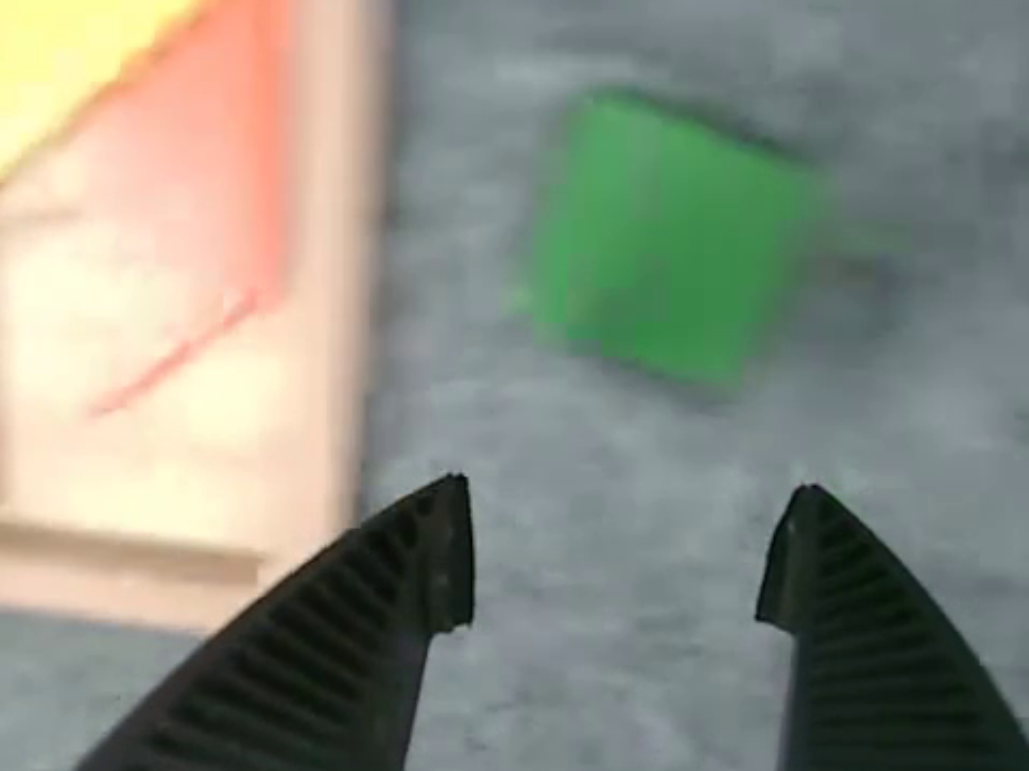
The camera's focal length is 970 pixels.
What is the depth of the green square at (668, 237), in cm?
14.9
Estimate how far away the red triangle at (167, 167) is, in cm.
14.1
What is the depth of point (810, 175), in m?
0.151
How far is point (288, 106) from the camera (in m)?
0.143
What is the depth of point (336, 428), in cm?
16.5
